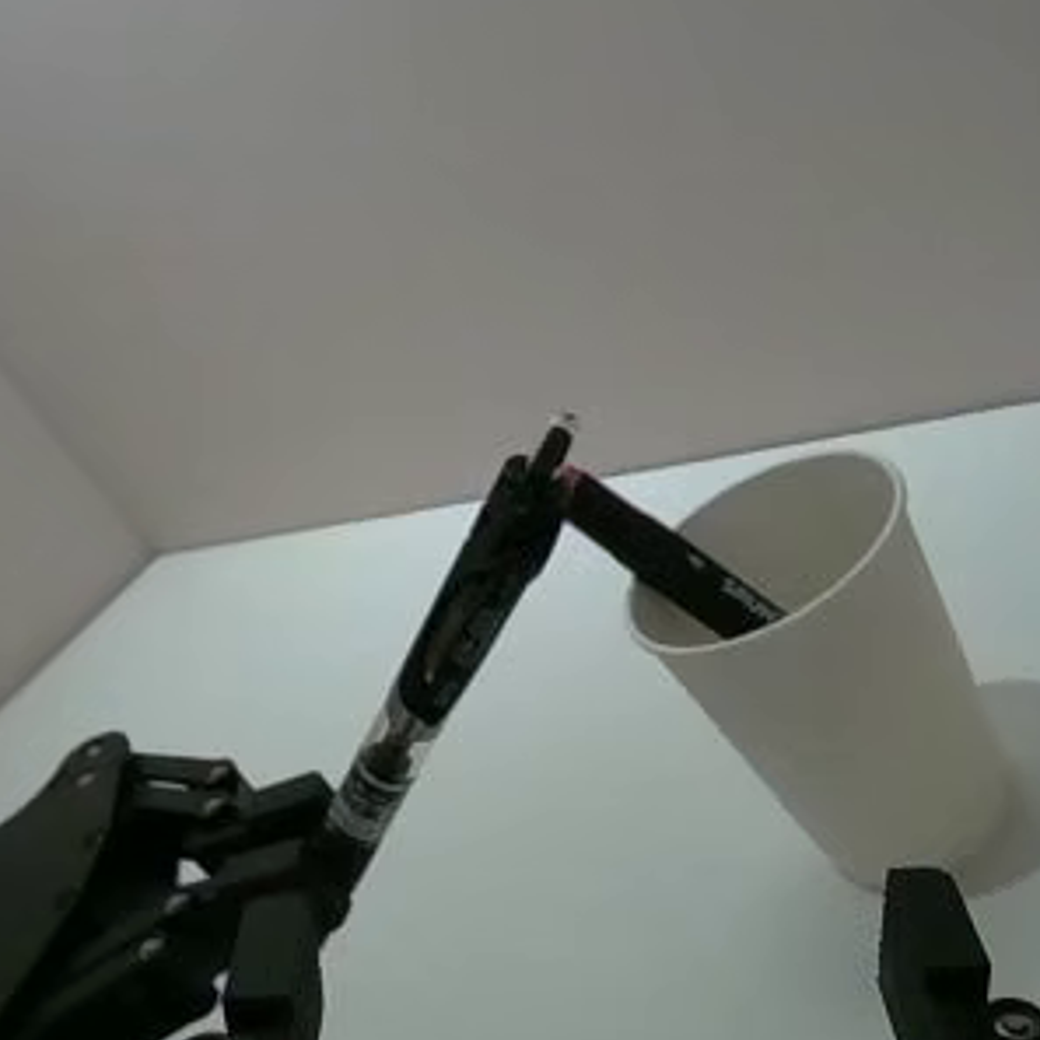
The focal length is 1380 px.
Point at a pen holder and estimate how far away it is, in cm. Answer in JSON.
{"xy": [849, 702], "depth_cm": 37.3}
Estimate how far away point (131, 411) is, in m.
0.976
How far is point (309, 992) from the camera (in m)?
0.155
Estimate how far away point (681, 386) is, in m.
0.707
